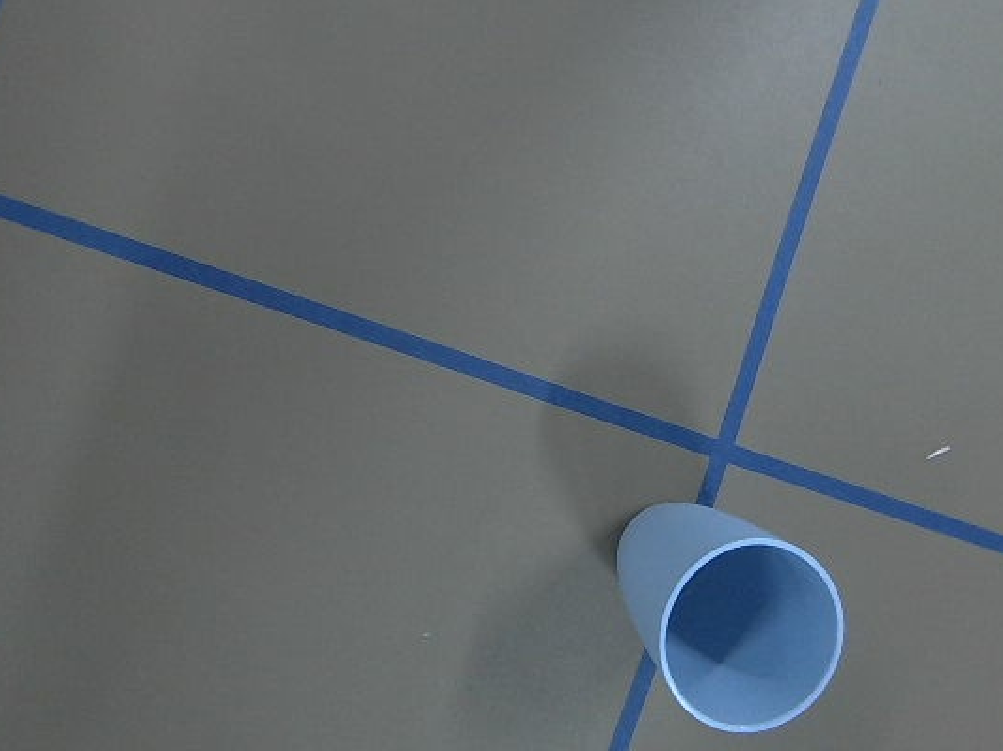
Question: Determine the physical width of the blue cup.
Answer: Roughly 7.6 centimetres.

